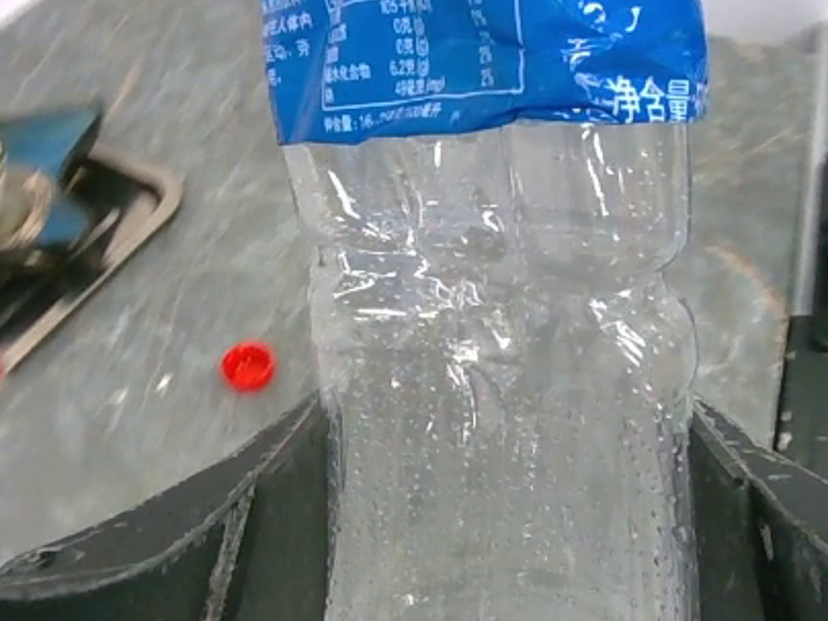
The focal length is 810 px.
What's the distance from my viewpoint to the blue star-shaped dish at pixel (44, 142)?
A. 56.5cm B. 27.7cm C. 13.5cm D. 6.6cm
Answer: A
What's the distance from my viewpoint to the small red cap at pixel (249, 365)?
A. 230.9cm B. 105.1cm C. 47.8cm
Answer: C
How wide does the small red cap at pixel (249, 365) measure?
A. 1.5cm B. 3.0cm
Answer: B
